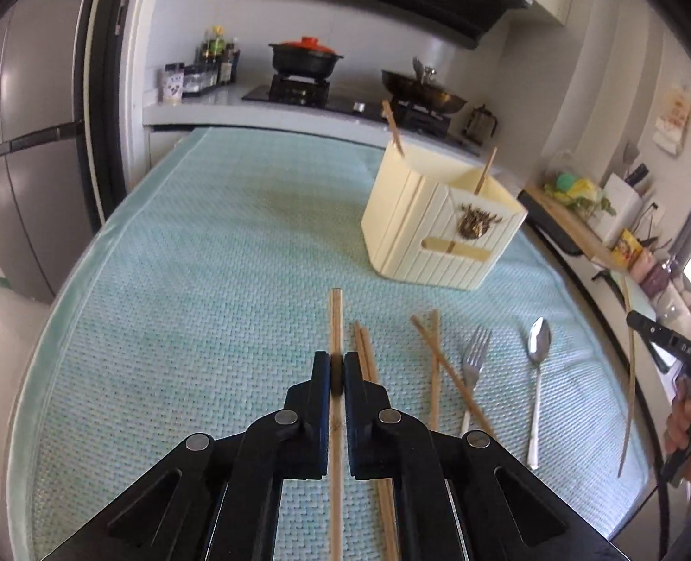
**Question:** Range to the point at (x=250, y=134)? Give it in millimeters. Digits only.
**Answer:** 567

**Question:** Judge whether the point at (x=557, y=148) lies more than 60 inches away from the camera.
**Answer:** no

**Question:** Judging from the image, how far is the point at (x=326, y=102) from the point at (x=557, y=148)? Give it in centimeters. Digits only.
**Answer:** 85.0

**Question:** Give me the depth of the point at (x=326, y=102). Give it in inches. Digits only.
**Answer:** 30.1

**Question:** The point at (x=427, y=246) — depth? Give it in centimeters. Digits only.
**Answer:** 28.8

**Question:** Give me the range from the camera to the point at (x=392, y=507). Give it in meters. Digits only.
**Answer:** 0.145

